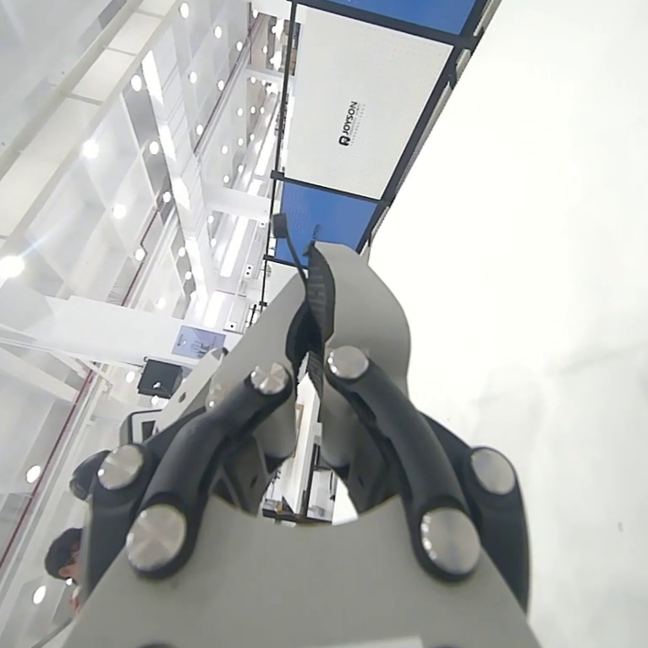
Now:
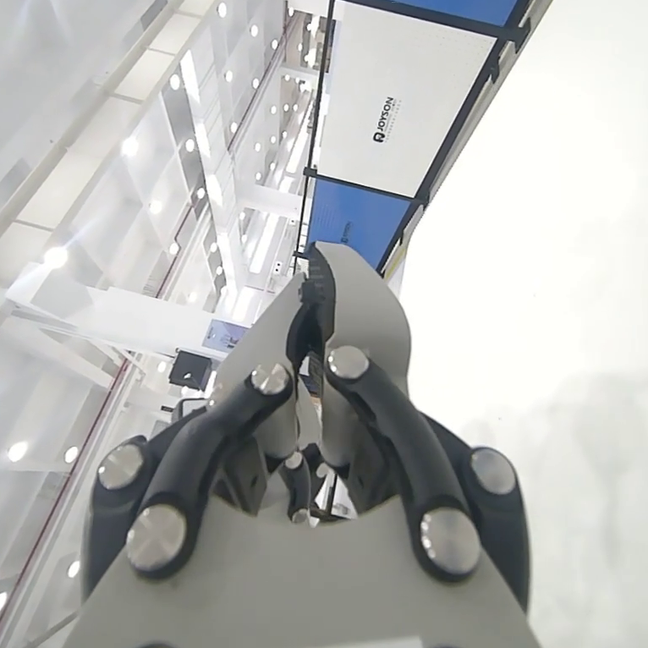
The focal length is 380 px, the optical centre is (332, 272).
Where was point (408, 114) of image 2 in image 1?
[371, 118]
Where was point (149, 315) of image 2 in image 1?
[115, 324]
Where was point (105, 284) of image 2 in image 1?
[66, 293]
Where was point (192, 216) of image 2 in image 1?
[158, 221]
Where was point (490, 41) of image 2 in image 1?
[447, 48]
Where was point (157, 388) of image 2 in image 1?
[126, 399]
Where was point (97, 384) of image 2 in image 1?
[60, 398]
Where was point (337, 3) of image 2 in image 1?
[299, 8]
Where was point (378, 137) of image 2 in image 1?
[344, 141]
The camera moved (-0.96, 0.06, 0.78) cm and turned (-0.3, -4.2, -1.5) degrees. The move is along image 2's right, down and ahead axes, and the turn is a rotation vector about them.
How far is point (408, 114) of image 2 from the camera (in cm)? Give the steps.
Same point in image 1: (371, 118)
Lens distortion: small
With the camera's turn undone = (371, 118) rotated by (0.3, 4.2, 1.5) degrees = (404, 115)
Parallax in x = 404 - 408 = -4 px, too small to triangulate
Estimated depth ≈ 212.5 cm
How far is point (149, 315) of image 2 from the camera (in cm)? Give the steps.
Same point in image 1: (115, 324)
Lens distortion: small
With the camera's turn undone = (115, 324) rotated by (0.3, 4.2, 1.5) degrees = (149, 315)
Parallax in x = 149 - 149 = 0 px, too small to triangulate
Estimated depth ≈ 337.5 cm
